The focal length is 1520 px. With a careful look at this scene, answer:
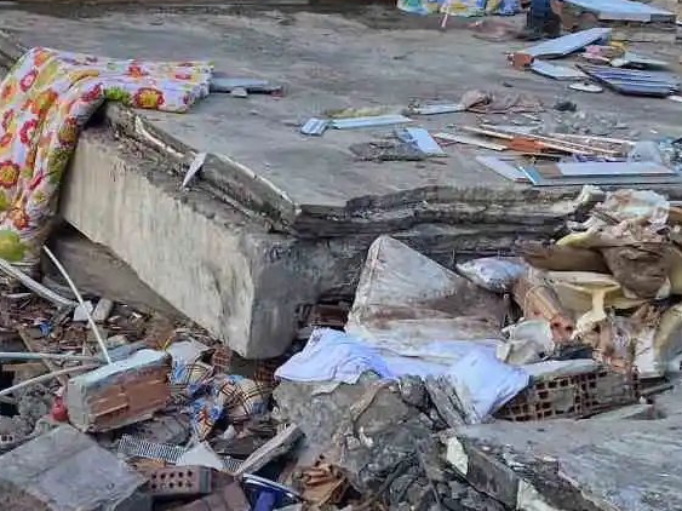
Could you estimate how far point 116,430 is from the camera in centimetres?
569

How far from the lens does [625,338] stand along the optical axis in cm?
566

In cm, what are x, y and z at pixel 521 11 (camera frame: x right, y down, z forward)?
(144, -195, 1213)

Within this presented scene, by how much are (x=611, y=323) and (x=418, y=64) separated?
4311 mm

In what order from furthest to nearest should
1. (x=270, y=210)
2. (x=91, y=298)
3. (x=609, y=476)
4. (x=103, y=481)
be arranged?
(x=91, y=298), (x=270, y=210), (x=103, y=481), (x=609, y=476)

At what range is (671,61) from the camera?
10.5 m

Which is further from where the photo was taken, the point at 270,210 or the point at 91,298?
the point at 91,298

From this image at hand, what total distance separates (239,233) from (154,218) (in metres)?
0.82

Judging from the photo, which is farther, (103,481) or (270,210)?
(270,210)

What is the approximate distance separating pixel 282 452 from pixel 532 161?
2.25 metres

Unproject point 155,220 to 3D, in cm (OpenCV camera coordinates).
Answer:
(-81, -15, 662)

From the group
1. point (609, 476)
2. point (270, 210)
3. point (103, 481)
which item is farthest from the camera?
point (270, 210)

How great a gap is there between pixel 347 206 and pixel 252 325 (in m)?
0.60

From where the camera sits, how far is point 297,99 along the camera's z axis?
27.0 ft

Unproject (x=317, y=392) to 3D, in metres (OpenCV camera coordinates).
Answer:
(-0.08, 0.48, 5.34)

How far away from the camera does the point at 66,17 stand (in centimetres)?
1100

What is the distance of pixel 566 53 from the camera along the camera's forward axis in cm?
1017

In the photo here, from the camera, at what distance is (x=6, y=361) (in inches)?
276

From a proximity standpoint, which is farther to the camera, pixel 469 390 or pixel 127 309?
pixel 127 309

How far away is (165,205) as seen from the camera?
6510mm

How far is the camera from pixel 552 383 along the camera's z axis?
5.23 m

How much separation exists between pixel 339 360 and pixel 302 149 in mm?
1682

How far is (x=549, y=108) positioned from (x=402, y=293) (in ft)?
9.34
